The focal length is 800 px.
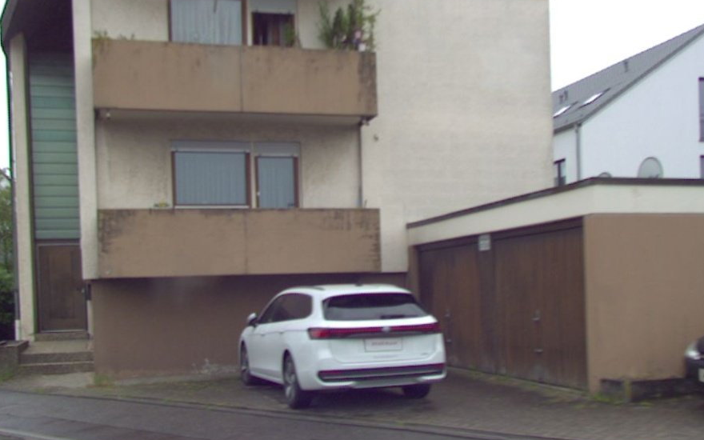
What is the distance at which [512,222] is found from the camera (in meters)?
11.5

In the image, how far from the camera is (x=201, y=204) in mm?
14757

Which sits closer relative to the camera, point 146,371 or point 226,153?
point 146,371

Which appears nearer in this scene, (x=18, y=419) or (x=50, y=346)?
(x=18, y=419)

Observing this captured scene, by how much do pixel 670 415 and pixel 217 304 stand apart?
822 cm

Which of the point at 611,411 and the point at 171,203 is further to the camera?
the point at 171,203

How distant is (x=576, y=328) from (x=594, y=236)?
125 centimetres

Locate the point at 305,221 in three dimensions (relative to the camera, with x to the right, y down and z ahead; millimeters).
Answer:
(-808, 28, 13710)

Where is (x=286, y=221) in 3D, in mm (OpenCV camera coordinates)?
(-1129, 30, 13597)

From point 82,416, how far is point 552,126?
10.7 meters

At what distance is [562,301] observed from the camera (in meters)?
10.6

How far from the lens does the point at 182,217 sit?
13061 millimetres

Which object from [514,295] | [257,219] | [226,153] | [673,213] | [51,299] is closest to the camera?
[673,213]

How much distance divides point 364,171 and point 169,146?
3.64m

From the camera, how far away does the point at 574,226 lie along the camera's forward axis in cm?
1035

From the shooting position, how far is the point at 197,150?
14.4m

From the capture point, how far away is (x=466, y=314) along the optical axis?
1310cm

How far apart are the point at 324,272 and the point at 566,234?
181 inches

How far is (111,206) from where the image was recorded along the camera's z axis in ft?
45.0

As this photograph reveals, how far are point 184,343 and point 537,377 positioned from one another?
6.21 metres

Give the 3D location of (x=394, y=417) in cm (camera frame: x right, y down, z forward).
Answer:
(47, 215, 883)

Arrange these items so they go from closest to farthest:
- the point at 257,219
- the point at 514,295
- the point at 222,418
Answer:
the point at 222,418, the point at 514,295, the point at 257,219

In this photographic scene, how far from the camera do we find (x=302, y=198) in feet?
48.8
